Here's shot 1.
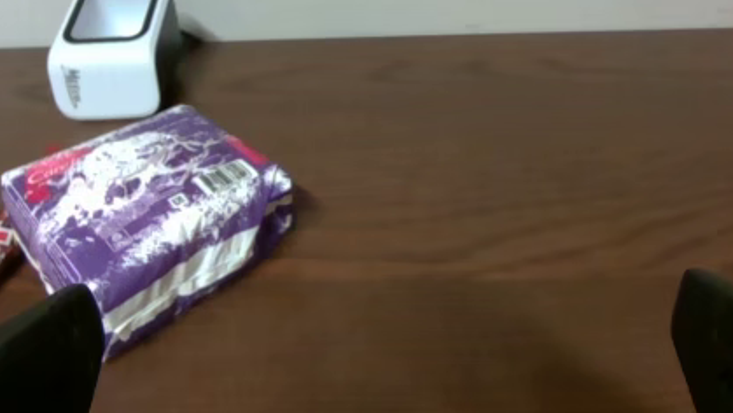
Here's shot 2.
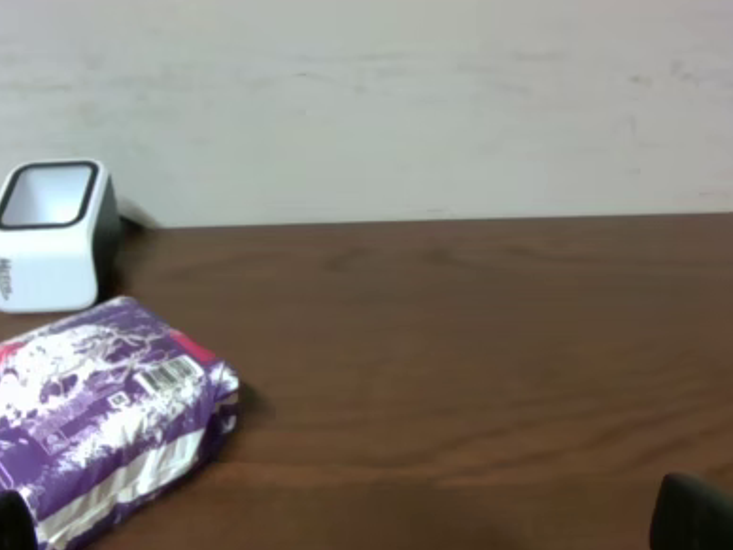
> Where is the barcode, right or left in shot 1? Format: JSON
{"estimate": "left"}
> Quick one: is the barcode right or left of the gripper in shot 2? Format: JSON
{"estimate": "left"}
